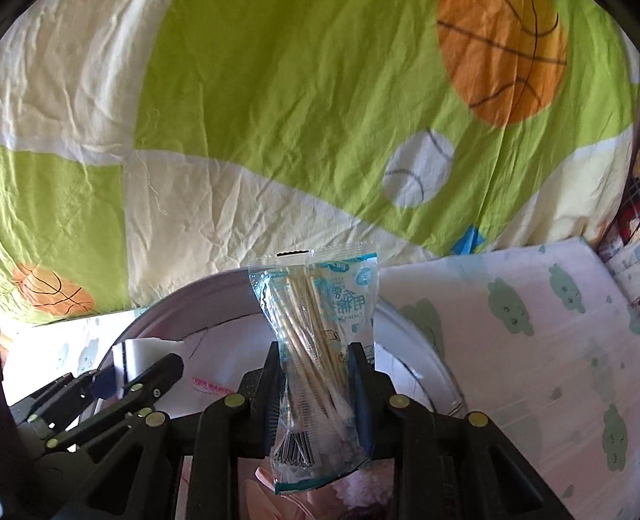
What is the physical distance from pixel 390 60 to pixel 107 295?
388 millimetres

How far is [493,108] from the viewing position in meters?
0.147

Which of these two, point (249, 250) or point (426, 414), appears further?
point (249, 250)

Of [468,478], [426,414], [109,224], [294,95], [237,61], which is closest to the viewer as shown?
[468,478]

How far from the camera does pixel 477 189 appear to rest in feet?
0.667

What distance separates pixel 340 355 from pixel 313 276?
0.140 ft

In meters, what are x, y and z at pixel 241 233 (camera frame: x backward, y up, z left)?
(-0.234, 0.025, 0.071)

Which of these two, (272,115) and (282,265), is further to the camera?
(272,115)

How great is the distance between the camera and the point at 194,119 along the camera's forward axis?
14.8cm

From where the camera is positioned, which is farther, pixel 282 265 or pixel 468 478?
pixel 282 265

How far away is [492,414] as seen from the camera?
5.50 inches

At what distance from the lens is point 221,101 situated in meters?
0.146

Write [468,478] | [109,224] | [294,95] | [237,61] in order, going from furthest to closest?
1. [109,224]
2. [294,95]
3. [237,61]
4. [468,478]

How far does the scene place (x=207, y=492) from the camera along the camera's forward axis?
37mm

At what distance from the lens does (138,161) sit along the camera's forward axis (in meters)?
0.154

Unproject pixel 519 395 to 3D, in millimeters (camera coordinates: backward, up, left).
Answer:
(-142, -100, -156)

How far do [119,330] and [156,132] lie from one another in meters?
0.257

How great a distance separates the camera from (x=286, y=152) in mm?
184

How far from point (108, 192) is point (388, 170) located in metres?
0.226

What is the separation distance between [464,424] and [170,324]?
0.226 m

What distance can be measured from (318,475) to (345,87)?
0.691ft

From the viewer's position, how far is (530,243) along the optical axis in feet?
0.808

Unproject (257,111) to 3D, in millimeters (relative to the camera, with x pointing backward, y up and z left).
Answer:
(-159, 103, 42)
